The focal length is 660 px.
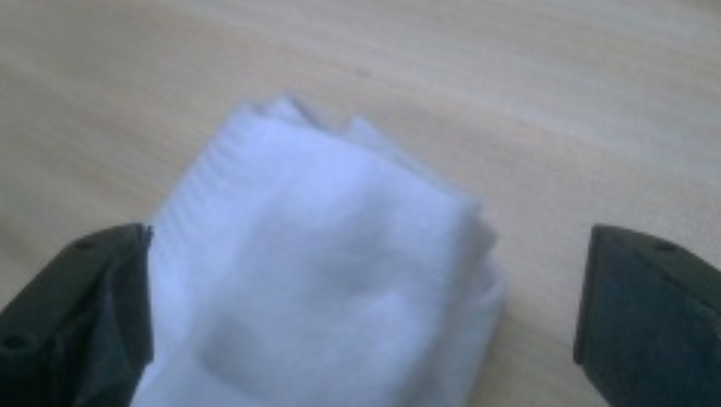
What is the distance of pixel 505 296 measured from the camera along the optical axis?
0.139 m

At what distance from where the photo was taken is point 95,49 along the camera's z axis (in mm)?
205

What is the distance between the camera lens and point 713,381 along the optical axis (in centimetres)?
7.1

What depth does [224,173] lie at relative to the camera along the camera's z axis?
4.86 inches

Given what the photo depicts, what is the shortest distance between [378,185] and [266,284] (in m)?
0.025

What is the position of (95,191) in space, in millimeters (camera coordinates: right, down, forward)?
(-78, -4, 186)

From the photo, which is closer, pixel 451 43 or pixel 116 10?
pixel 451 43

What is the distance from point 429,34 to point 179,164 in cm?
7.6

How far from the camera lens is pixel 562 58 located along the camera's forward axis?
0.513 ft

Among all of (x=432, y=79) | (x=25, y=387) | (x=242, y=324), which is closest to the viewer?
(x=25, y=387)

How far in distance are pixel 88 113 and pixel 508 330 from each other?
139 millimetres

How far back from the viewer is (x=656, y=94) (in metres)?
0.147

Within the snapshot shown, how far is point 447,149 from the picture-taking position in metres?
0.158

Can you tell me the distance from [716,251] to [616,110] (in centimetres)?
3.6

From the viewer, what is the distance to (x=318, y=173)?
11.2cm

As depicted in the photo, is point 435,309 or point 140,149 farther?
point 140,149

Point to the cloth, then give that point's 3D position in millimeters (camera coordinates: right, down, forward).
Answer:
[315,296], at (-8, 15, 107)

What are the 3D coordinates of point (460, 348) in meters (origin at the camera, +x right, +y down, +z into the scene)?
(0.018, 0.027, 0.122)
